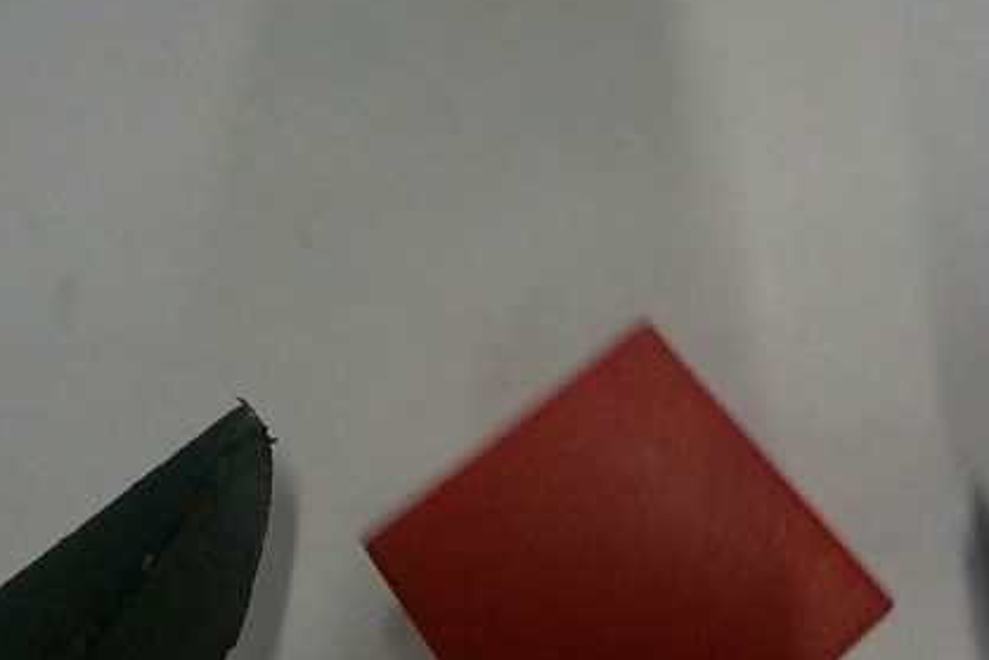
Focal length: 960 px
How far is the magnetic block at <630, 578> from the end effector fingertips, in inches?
0.7 in.
